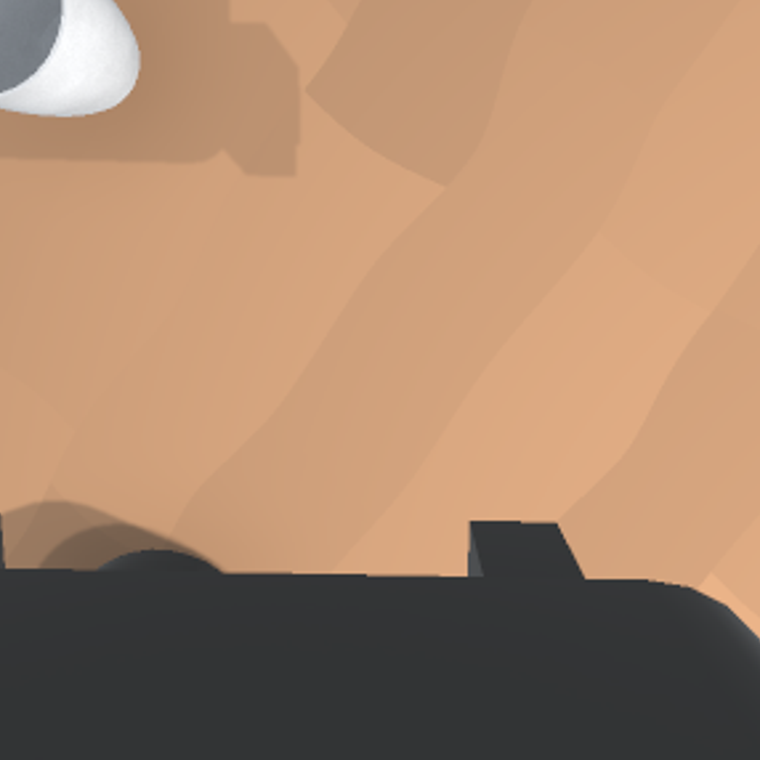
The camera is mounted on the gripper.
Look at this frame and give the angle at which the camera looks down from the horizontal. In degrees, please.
78
